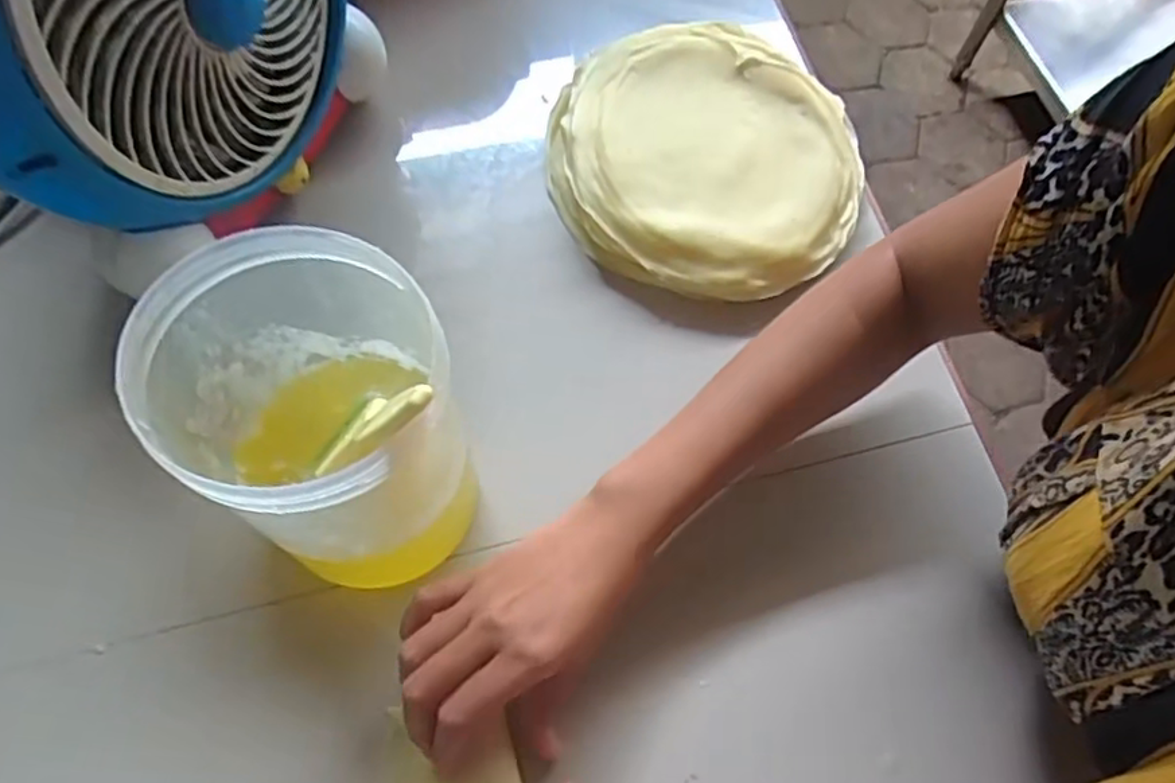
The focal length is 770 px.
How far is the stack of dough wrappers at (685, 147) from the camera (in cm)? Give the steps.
Edges: (545, 163), (863, 163)
Actual size ≈ 20.9 cm
Size in pixels = 863 − 545 = 318 px
Distance = focal length × actual size ÷ size in pixels = 770 × 20.9 ÷ 318 = 50.6 cm
